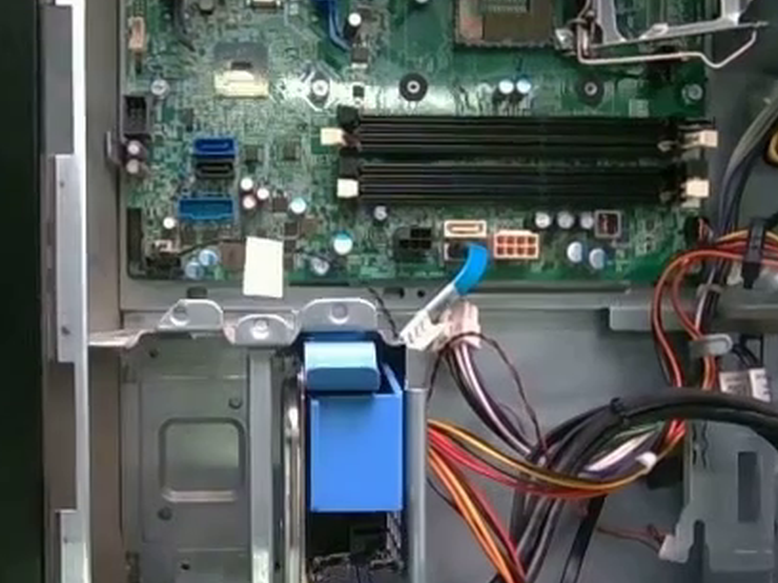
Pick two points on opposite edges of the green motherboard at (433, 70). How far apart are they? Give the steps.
True size ~ 24.7 cm
Edges: (124, 70), (702, 70)
Size in pixels = 702 - 124 = 578 px
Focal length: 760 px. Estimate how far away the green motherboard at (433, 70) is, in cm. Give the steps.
Depth = focal length * true size / size in pixels = 760 * 24.7 / 578 = 32.5 cm
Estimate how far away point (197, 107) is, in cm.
32.0
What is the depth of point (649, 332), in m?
0.335
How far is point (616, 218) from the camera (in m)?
0.318
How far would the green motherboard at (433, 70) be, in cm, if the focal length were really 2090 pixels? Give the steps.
Depth = focal length * true size / size in pixels = 2090 * 24.7 / 578 = 89.3 cm
